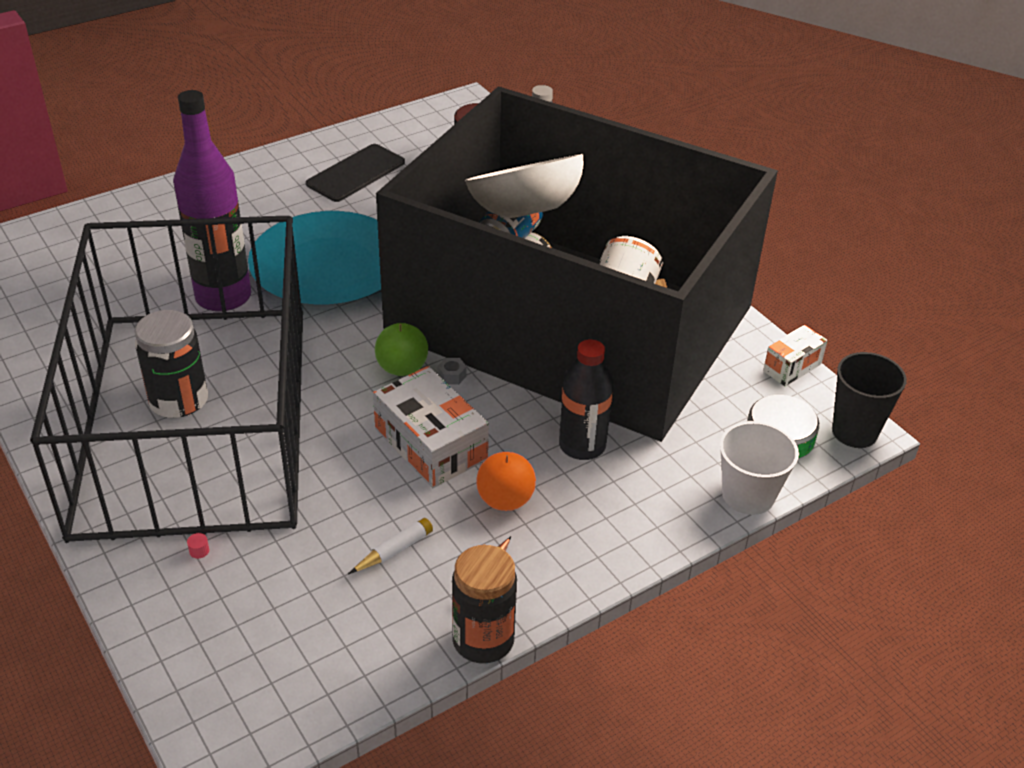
the jar at (484, 604) z-depth:
3.9 feet.
the spot at (333, 177) compared to the marker at (395, 544), nearer:
The marker at (395, 544).
more remote of the bowl at (527, 187) and the spot at (258, 88):
The spot at (258, 88).
